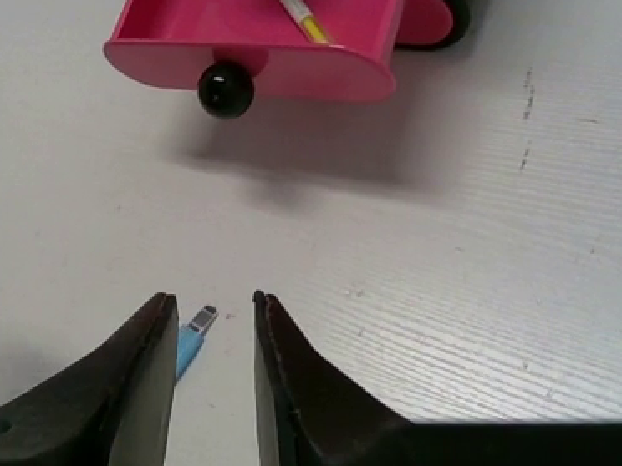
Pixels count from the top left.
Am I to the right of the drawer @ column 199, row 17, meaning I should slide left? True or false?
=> true
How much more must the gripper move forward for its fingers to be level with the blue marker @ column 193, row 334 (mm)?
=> 115 millimeters
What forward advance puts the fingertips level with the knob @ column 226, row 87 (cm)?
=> 19.5 centimeters
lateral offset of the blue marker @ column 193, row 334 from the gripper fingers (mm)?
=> left: 24 millimeters
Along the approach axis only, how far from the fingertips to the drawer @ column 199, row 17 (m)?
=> 0.285 meters
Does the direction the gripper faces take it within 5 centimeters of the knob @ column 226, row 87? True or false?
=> false
